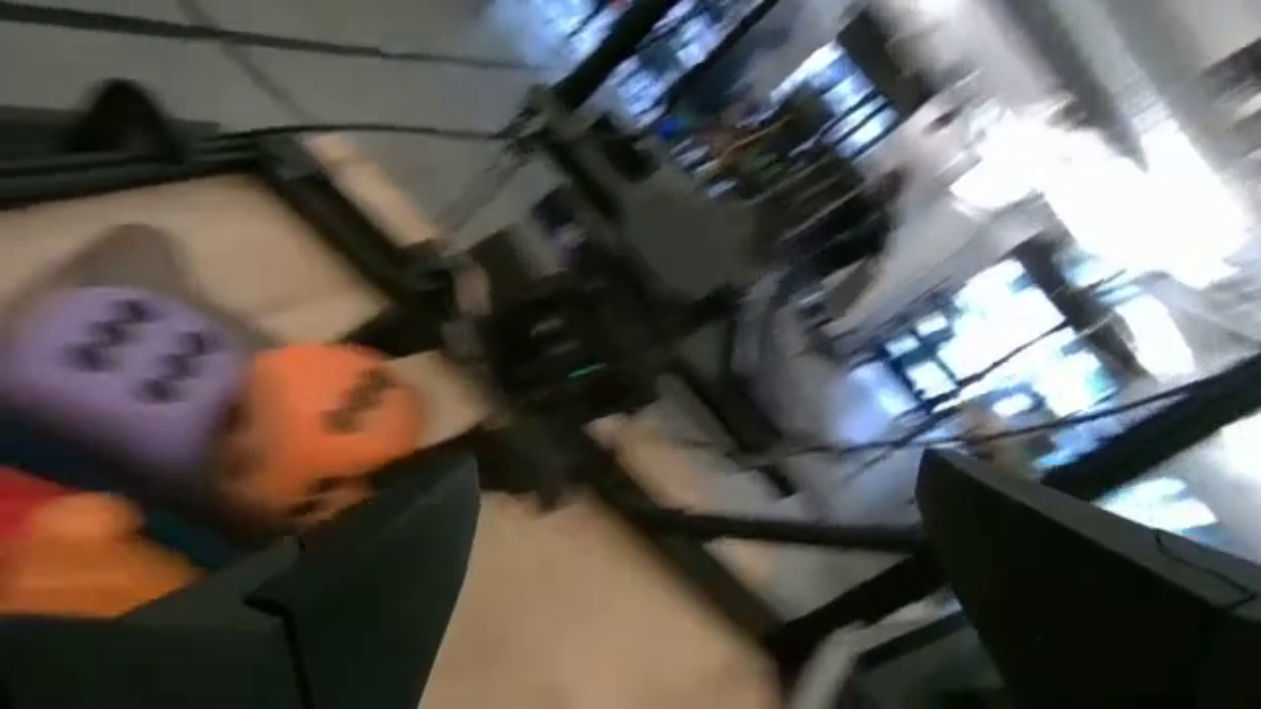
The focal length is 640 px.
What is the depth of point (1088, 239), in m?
4.179
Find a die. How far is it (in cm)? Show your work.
Position in the image: (326, 424)
Endpoints: (237, 411), (388, 462)
Span in pixels = √((388 − 237)² + (462 − 411)²) = 159 px
True span ≈ 8.1 cm
Depth = focal length × true span ÷ span in pixels = 640 × 8.1 ÷ 159 = 32.6 cm
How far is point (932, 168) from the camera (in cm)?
441.1
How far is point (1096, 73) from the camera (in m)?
3.586
